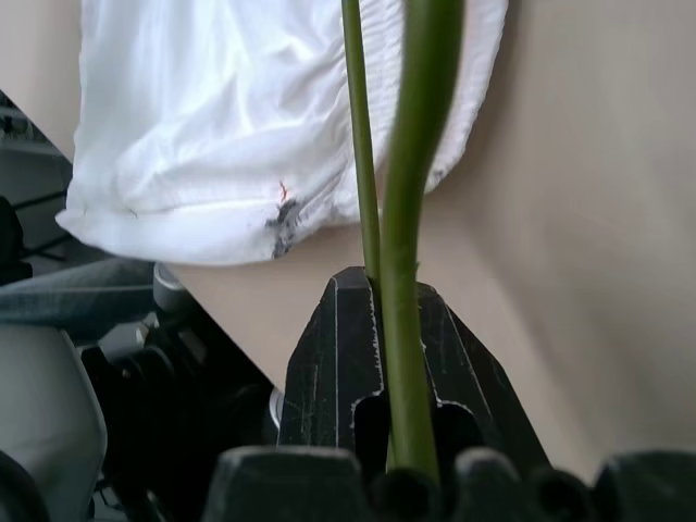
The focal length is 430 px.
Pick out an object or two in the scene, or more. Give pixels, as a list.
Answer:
- thin olive wire hanger (419,163)

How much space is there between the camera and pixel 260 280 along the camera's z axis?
0.694ft

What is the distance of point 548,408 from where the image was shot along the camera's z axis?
129 mm

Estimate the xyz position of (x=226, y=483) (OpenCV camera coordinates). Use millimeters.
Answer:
(-13, 25, 46)

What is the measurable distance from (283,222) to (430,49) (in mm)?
130

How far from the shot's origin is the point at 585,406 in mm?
123

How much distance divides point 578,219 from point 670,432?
6.1 centimetres

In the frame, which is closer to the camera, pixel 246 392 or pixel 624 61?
pixel 624 61

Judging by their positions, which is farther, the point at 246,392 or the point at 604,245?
the point at 246,392

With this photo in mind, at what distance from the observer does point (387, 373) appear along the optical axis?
62mm

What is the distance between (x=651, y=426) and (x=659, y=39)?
10.1 cm

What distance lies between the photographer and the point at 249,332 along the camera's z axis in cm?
21.8

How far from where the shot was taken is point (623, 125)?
0.12 m

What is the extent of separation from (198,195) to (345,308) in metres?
0.19

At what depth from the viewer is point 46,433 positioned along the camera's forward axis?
28.4 centimetres

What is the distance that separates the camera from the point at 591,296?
0.12 metres

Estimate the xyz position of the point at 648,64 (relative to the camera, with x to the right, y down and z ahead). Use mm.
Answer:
(79, -50, 111)

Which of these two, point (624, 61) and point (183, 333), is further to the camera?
point (183, 333)
